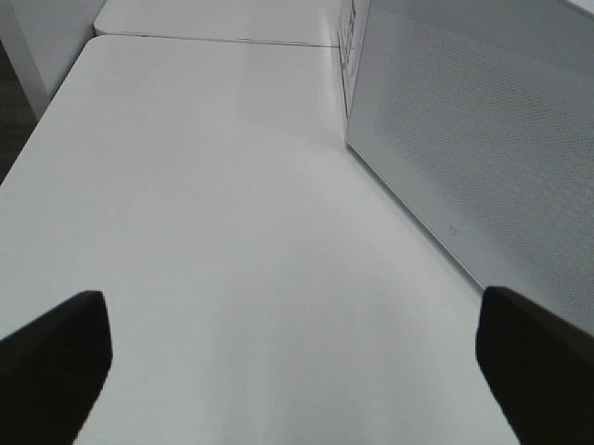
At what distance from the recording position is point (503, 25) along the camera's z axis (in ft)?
0.980

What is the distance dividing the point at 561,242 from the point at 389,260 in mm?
142

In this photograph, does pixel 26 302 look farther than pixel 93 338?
Yes

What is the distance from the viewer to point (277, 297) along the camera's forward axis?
38.4cm

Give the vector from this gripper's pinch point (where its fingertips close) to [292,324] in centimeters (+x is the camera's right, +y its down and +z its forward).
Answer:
(-0.2, 6.6, 24.7)

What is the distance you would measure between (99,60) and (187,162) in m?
0.240

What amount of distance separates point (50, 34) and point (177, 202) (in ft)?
0.983

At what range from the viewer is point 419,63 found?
0.383 metres

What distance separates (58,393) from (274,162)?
0.407 metres

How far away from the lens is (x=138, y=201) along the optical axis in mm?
451

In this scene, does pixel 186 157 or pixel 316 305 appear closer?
pixel 316 305

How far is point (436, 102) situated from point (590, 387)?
1.064 ft

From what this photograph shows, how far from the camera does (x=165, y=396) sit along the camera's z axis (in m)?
0.325

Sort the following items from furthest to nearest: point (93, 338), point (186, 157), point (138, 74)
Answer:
point (138, 74), point (186, 157), point (93, 338)

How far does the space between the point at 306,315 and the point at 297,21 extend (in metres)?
0.490

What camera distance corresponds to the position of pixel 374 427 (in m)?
0.316

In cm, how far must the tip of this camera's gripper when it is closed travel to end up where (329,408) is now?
23.5

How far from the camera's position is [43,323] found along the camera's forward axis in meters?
0.097

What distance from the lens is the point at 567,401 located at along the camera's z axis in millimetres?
87

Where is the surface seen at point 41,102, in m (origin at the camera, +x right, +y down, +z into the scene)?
(-0.312, -0.123, 0.568)

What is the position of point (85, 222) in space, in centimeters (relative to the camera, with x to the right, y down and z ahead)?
(-19.6, 1.9, 43.1)

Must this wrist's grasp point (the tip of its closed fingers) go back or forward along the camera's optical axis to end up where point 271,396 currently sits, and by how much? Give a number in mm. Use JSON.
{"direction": "forward", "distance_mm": 208}

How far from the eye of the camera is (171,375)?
0.337m

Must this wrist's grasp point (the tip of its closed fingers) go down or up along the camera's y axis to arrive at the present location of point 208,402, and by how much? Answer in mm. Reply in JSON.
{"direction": "down", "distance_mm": 109}

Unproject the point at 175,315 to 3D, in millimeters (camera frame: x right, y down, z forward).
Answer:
(-96, 91, 369)

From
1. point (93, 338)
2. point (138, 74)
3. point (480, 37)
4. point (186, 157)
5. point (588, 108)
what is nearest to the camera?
point (93, 338)

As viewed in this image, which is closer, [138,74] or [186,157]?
[186,157]
